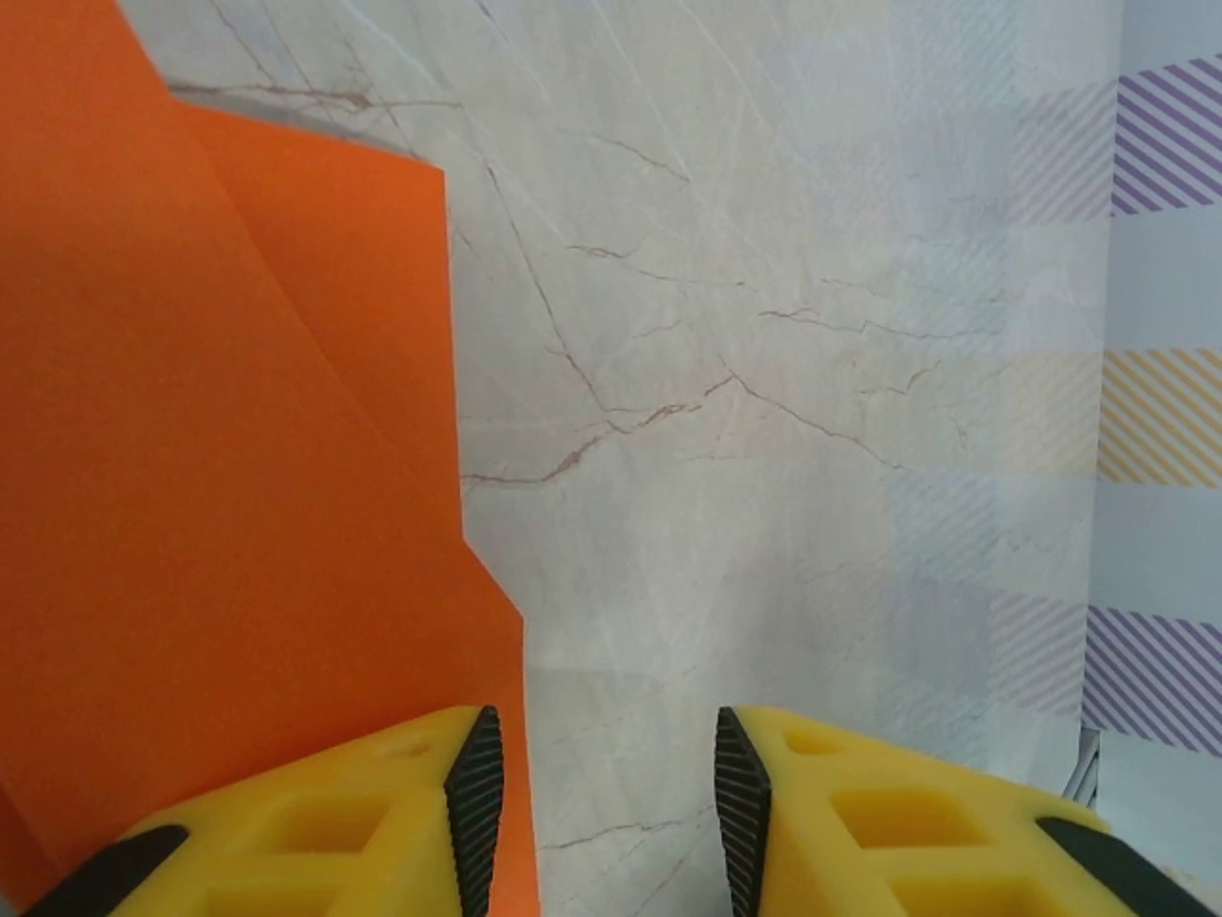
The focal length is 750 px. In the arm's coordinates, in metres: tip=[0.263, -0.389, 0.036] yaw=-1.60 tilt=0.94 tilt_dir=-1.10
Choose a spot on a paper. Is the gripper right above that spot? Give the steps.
Paper: pixel (230, 478)
Going straight down, the gripper lands at: (509, 710)
Gap right in the image ≈ -0.038 m
Gap up in the image ≈ 0.035 m
Image right, in the arm's axes = (cos(yaw), sin(yaw)) = (cos(-1.60), sin(-1.60)) = (-0.029, -1.000)
Image up, in the arm's axes = (-sin(yaw), cos(yaw)) = (1.000, -0.029)
Move = gap right · image right + gap up · image up = -0.038 · (-0.029, -1.000) + 0.035 · (1.000, -0.029) = (0.036, 0.037) m
New position = tip + move = (0.263, -0.389) + (0.036, 0.037) = (0.299, -0.352) m
Length of the move = √(0.036² + 0.037²) = 0.052 m
Lined up (within 0.02 m)? 0.052 ≥ 0.02, so no
